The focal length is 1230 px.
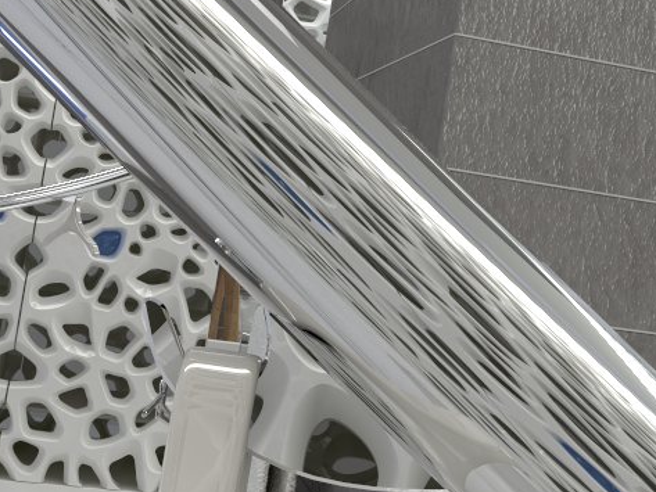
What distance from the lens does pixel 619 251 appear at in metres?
1.24

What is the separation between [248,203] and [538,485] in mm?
97

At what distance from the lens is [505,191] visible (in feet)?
3.99

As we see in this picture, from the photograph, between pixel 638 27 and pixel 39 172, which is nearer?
pixel 638 27

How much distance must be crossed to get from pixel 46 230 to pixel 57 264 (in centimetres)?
16

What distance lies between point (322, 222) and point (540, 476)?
0.08 m

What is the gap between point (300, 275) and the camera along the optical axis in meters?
0.30

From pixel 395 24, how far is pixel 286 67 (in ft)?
3.93

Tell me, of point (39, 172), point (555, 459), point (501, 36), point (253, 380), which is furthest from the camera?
point (39, 172)

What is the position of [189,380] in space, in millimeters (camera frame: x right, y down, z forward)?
(-34, 33, 314)

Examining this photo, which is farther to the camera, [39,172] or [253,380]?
[39,172]

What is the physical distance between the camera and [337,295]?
11.8 inches

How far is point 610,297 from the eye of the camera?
1.24m

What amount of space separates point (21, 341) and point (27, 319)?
10 cm

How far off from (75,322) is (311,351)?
5590 mm

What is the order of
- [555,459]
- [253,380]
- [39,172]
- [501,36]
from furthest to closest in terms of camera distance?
[39,172], [501,36], [253,380], [555,459]

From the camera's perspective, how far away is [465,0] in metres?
1.20

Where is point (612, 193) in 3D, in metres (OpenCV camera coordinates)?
(0.29, -0.05, 1.24)

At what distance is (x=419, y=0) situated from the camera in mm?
1370

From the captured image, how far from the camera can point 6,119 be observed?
568cm

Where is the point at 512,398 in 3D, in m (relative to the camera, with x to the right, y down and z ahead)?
(0.04, 0.04, 0.29)

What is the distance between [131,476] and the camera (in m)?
6.15

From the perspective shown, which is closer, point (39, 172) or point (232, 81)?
point (232, 81)
